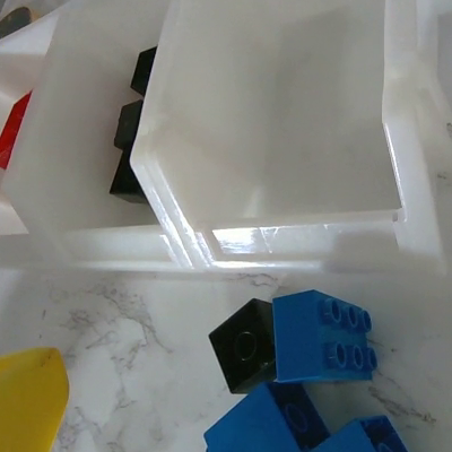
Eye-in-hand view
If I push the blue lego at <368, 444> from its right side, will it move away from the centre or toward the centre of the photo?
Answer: Toward the centre.
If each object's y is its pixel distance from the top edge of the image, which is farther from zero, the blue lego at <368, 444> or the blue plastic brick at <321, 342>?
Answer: The blue lego.
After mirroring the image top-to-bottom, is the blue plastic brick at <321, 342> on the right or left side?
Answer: Right.
